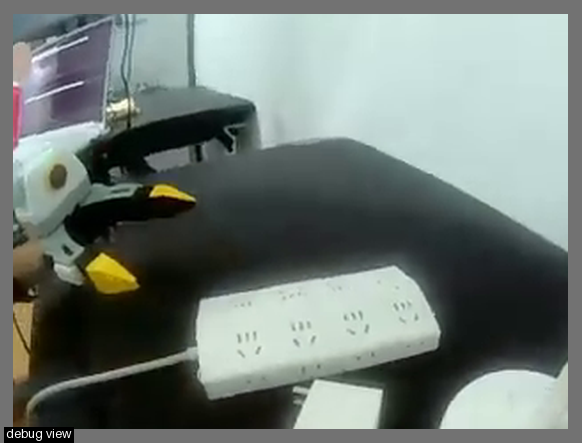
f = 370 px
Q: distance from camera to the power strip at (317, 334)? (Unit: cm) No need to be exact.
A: 29
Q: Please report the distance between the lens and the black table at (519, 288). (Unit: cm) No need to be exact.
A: 36
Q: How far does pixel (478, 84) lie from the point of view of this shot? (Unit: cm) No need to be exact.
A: 53
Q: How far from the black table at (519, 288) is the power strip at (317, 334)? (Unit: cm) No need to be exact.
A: 25
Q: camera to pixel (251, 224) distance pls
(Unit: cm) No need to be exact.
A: 52
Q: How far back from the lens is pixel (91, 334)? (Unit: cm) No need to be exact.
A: 34
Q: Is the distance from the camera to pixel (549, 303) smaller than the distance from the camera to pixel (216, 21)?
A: yes
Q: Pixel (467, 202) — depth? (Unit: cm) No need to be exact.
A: 56
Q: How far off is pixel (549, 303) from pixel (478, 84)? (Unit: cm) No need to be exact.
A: 38
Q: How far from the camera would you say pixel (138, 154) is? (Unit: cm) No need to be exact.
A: 136
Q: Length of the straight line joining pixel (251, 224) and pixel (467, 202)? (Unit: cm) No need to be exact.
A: 34
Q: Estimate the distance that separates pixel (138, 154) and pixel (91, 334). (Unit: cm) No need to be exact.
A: 115
